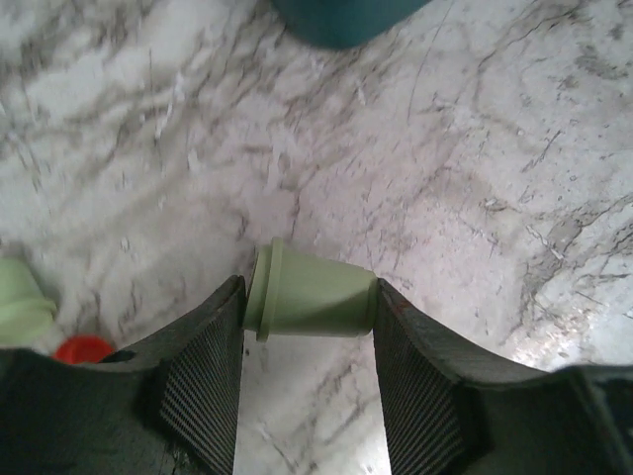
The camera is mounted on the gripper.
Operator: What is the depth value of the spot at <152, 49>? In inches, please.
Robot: Around 10.3 in
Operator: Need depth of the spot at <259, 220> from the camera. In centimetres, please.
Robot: Around 23.7 cm
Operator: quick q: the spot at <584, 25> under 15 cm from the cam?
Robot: No
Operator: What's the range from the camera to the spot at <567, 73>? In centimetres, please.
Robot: Around 24.1 cm
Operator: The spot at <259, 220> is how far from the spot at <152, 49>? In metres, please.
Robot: Around 0.143 m
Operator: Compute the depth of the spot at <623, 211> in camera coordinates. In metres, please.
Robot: Around 0.224 m
